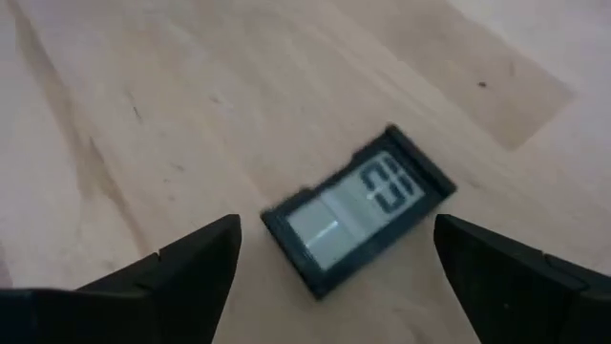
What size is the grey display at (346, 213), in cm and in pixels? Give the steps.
Actual size: about 6.2 cm
Edge pixels: (288, 258), (424, 154)
Size in pixels = sqrt((424 - 288)^2 + (258 - 154)^2) = 171 px
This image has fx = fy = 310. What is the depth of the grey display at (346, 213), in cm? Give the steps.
Depth = focal length * actual size / size in pixels = 310 * 6.2 / 171 = 11.2 cm
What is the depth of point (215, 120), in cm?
14.4
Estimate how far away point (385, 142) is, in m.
0.122
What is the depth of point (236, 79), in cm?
15.5
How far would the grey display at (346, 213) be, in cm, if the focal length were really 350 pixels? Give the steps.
Depth = focal length * actual size / size in pixels = 350 * 6.2 / 171 = 12.7 cm
